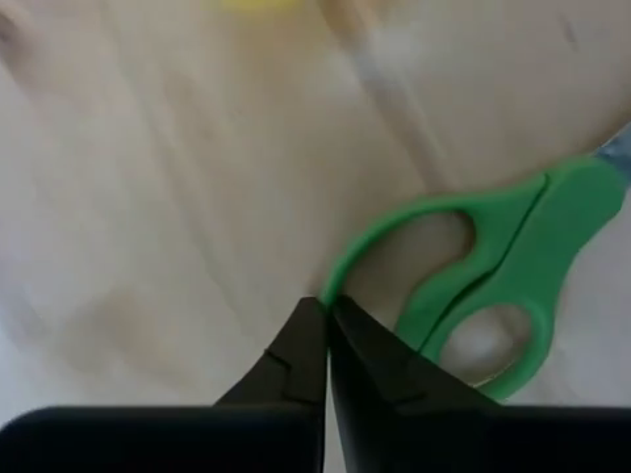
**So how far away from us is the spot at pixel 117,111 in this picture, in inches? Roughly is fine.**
4

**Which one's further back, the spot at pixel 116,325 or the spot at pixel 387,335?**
spot at pixel 116,325

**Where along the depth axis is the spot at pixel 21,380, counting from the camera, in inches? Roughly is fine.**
4

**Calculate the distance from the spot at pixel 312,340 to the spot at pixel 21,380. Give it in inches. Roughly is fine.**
3

